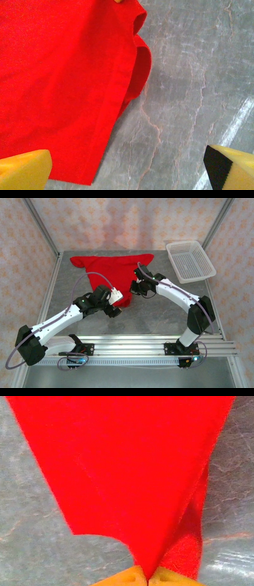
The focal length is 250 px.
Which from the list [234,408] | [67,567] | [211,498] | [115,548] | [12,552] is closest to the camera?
[234,408]

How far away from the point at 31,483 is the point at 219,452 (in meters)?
0.259

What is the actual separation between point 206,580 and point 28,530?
26.6 cm

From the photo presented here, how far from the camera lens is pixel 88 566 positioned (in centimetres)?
31.9

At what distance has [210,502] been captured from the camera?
21.2 cm

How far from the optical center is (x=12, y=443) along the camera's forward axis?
0.359m

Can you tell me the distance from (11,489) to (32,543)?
0.287ft

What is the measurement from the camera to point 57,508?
1.083 feet

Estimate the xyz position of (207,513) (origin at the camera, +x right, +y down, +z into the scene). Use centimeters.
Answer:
(7.2, 2.1, 21.5)

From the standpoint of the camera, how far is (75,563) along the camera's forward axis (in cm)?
33.2

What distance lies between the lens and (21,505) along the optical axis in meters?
0.375

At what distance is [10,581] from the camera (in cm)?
43.8

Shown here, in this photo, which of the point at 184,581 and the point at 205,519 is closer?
the point at 184,581

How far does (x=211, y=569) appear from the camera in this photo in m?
0.223

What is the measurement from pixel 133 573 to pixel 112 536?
0.202m

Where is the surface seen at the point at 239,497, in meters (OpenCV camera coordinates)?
(0.093, 0.006, 0.197)

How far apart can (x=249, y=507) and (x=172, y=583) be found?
0.147m

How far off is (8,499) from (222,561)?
12.72 inches

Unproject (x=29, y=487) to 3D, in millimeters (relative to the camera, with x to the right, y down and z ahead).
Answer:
(-135, -5, 357)

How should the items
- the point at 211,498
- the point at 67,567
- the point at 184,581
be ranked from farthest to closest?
the point at 67,567 > the point at 211,498 > the point at 184,581

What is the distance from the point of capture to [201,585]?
0.073m

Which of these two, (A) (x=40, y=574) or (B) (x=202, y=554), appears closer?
(B) (x=202, y=554)

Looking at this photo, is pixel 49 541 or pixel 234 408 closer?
pixel 234 408
